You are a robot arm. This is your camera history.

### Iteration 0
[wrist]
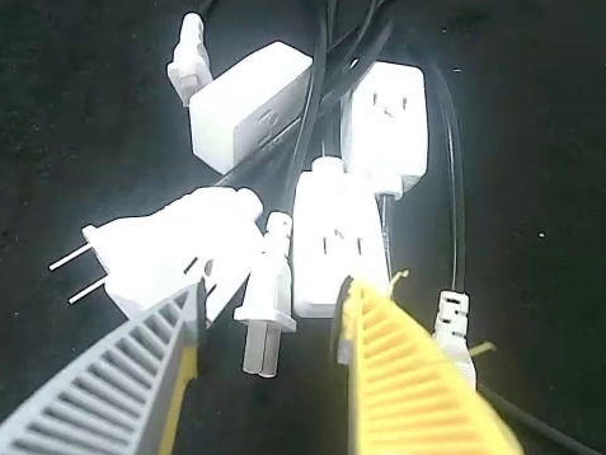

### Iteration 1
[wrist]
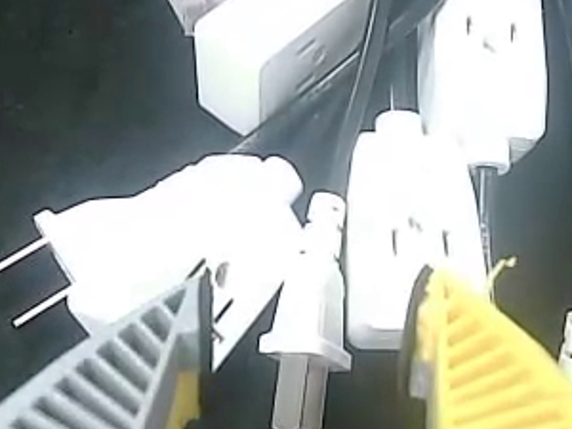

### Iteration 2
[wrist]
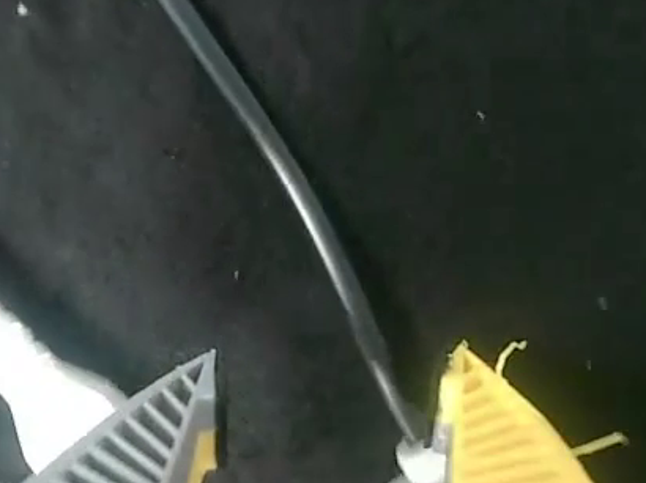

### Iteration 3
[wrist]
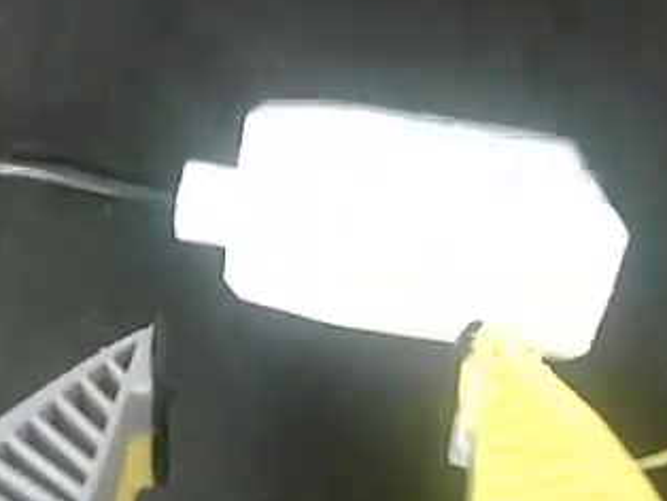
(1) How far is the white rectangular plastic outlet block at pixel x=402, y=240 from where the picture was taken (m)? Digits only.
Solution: 0.127
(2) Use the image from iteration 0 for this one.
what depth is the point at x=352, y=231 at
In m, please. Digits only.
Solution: 0.199
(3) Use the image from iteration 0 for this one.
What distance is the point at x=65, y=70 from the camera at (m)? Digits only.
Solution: 0.232
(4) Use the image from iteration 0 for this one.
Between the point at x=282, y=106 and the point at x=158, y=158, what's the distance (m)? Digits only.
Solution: 0.053
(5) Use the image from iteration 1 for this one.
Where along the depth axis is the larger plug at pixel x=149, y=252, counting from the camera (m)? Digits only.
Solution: 0.190
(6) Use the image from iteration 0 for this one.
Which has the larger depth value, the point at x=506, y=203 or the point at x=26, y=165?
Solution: point at x=506, y=203
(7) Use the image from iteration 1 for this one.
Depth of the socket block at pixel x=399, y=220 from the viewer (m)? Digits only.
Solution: 0.199
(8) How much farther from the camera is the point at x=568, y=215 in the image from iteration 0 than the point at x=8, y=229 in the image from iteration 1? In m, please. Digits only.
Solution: 0.042
